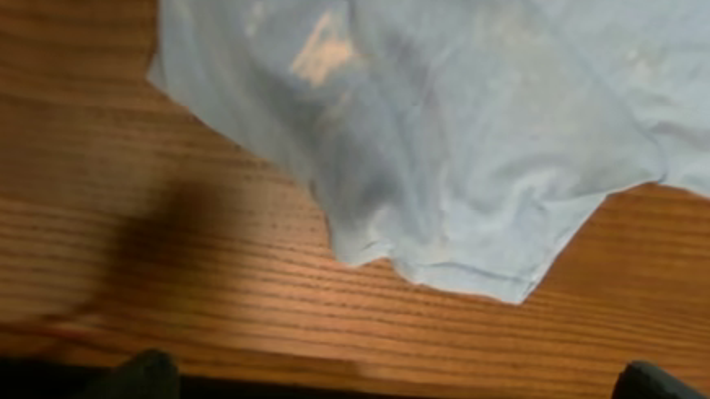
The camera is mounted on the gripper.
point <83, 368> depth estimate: 25.3 centimetres
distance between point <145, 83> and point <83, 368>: 14.3 centimetres
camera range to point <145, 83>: 19.0 centimetres
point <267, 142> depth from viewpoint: 20.6 centimetres
